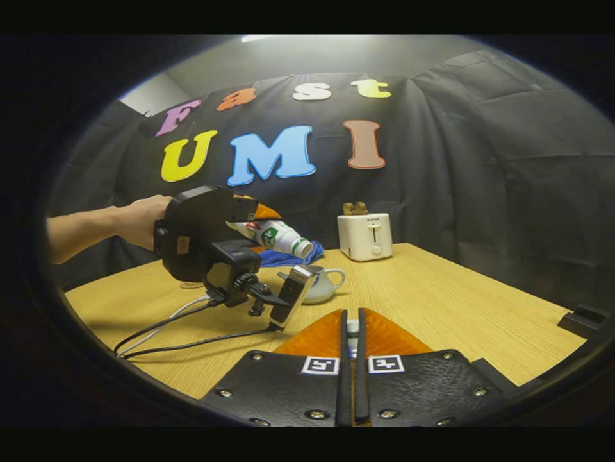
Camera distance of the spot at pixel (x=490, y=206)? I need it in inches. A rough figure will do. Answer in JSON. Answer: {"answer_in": 18}
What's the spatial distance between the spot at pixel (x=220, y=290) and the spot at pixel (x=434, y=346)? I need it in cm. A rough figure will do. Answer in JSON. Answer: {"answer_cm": 25}
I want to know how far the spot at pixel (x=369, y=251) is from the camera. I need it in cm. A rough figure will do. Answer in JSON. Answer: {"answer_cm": 55}
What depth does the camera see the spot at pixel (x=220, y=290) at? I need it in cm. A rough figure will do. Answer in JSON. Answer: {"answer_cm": 19}
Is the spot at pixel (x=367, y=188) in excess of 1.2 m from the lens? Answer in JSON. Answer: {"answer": false}
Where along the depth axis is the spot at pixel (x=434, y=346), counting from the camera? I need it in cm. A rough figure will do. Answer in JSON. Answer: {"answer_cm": 14}
